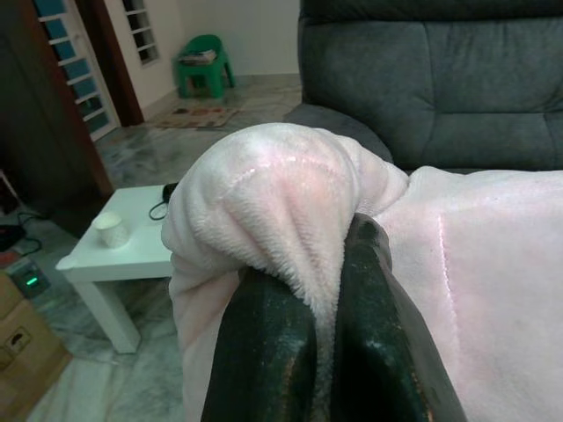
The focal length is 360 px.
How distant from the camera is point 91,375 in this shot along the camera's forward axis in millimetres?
958

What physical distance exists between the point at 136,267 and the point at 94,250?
0.131m

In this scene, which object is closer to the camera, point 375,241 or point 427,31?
point 375,241

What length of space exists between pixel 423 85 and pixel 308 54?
0.913ft

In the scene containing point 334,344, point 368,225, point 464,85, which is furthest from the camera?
point 464,85

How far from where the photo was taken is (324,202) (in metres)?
0.067

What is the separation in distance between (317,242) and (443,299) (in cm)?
5.4

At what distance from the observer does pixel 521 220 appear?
0.107 meters

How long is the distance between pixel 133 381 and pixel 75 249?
37.9 cm

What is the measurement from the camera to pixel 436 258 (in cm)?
10.4

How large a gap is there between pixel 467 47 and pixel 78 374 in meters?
1.272

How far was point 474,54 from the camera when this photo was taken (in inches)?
30.96

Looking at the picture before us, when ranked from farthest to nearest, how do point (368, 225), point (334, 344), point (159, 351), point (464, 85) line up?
point (159, 351)
point (464, 85)
point (368, 225)
point (334, 344)

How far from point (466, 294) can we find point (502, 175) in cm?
5.1

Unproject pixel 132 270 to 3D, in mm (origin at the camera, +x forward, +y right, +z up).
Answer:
(809, -347, -140)

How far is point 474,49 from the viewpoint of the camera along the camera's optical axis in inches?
30.95

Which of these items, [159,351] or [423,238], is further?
[159,351]

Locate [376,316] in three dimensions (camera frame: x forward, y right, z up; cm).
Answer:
(5.7, 1.4, -1.7)

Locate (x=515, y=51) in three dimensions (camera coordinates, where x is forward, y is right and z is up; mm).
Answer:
(778, 501, 343)

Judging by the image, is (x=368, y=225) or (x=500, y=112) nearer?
(x=368, y=225)

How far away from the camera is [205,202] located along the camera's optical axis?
0.224 ft

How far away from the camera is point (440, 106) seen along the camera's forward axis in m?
0.811

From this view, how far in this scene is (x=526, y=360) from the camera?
3.40 inches
